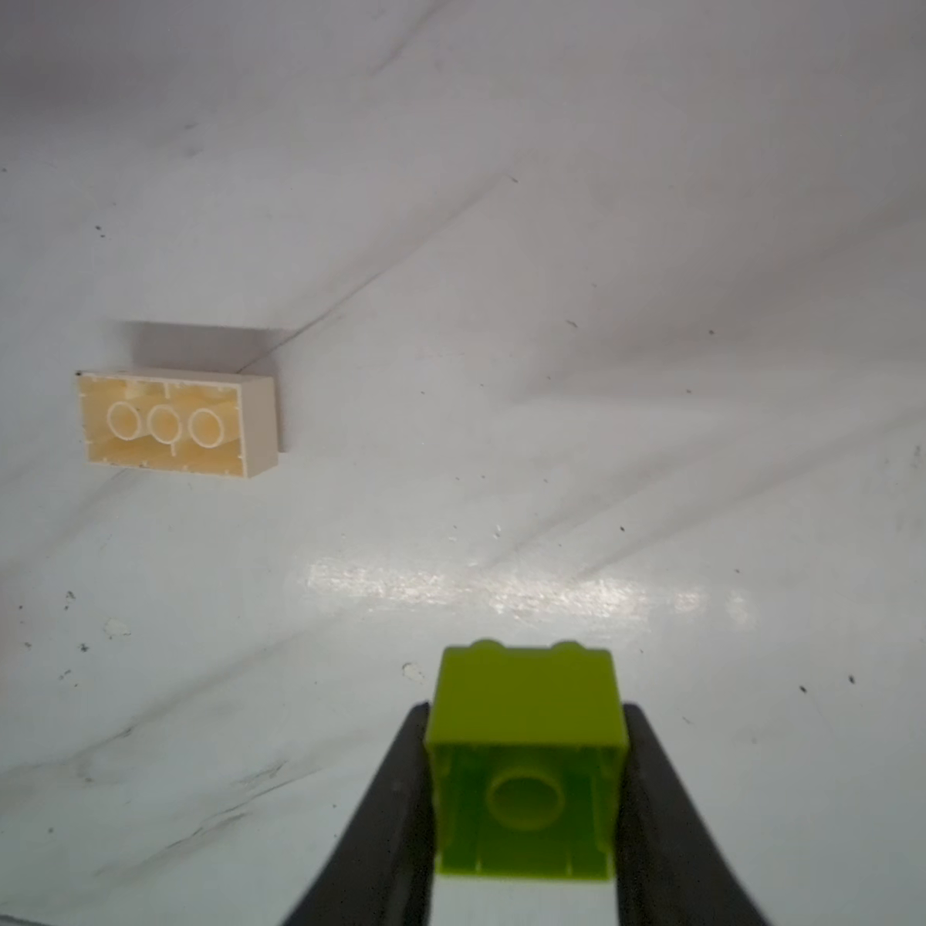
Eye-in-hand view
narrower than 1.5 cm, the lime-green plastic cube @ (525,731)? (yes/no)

no

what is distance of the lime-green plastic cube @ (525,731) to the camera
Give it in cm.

about 8.1 cm

